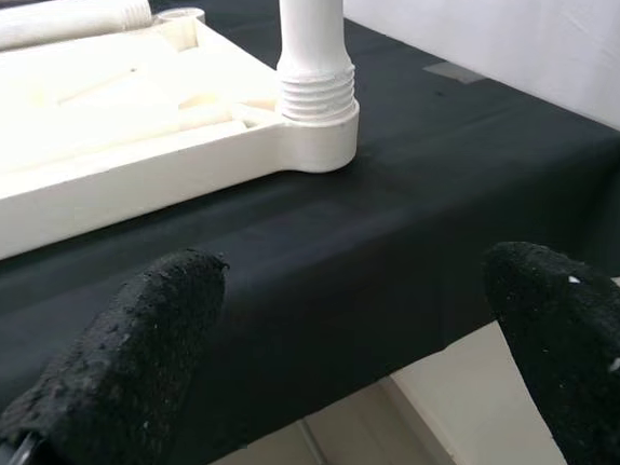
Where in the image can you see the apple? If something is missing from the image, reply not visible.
not visible
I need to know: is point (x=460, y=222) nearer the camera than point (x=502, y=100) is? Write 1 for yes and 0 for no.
1
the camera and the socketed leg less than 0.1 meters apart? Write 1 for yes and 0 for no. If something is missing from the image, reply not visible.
0
